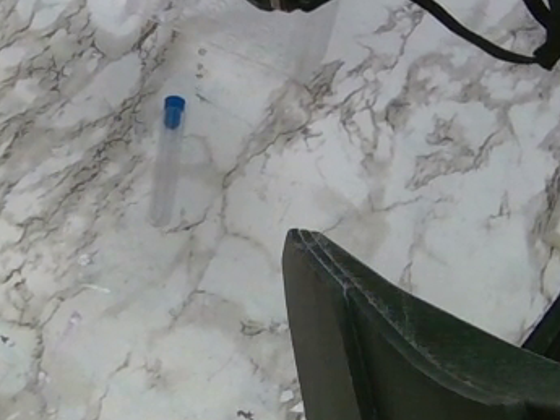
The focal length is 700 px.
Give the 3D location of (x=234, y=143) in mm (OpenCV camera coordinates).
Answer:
(-30, -43, 447)

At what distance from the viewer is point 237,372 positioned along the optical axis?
0.398 meters

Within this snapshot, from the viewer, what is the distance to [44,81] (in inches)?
16.40

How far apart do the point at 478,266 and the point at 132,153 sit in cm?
23.1

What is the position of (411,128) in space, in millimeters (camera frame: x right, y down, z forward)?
(87, -56, 499)

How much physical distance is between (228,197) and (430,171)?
14.5 centimetres

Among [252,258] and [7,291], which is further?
[252,258]

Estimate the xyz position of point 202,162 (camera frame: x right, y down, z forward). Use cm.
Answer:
(-4.9, -2.9, 43.4)

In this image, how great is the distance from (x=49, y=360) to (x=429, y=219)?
0.837 ft

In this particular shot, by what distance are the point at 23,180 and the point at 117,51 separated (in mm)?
110

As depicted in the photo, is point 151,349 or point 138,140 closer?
point 151,349

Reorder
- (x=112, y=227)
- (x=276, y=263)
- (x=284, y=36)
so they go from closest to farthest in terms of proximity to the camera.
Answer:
(x=112, y=227) < (x=276, y=263) < (x=284, y=36)

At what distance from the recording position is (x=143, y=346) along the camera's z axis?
1.258ft

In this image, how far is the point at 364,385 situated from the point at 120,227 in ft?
1.047

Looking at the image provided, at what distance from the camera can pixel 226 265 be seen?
16.42 inches

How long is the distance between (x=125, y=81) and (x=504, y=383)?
393 millimetres

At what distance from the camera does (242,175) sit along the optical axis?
1.447 ft

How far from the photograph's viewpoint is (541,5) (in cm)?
27.1

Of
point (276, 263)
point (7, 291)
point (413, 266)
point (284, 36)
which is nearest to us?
point (7, 291)

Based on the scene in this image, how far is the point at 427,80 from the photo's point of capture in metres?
0.519

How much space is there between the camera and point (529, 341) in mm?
473

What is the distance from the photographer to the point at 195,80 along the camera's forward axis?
0.454 metres

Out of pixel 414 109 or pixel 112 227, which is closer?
pixel 112 227
